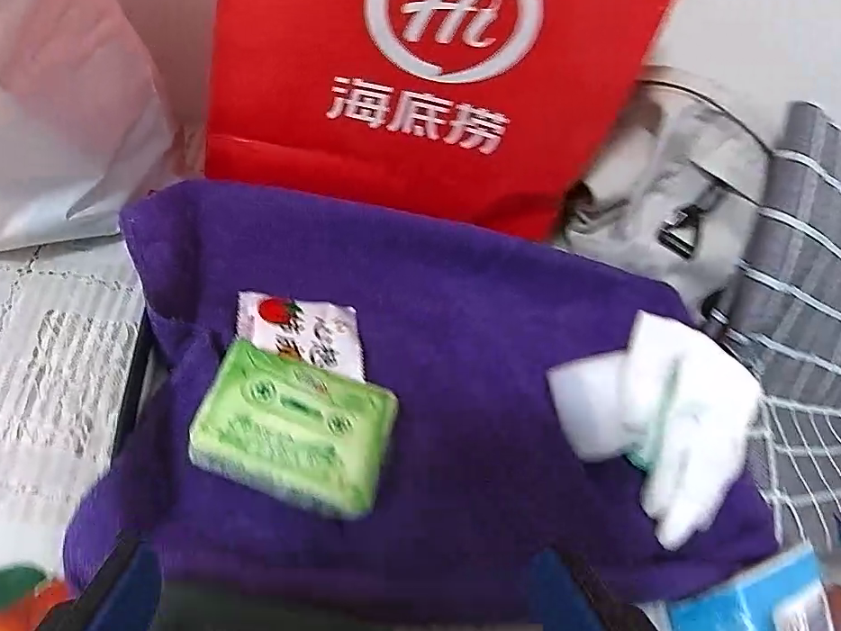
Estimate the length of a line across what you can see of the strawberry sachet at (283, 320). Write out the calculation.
True size ≈ 6.4 cm
Endpoints: (238, 306), (361, 346)
Size in pixels = √((361 − 238)² + (346 − 306)²) = 129 px
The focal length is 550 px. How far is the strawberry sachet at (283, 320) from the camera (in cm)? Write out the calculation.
Depth = focal length × true size ÷ size in pixels = 550 × 6.4 ÷ 129 = 27.3 cm
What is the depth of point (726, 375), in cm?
23.7
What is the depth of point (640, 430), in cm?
25.4
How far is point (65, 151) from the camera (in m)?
0.222
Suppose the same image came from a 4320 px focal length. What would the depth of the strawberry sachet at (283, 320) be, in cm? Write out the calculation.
Depth = focal length × true size ÷ size in pixels = 4320 × 6.4 ÷ 129 = 214.3 cm
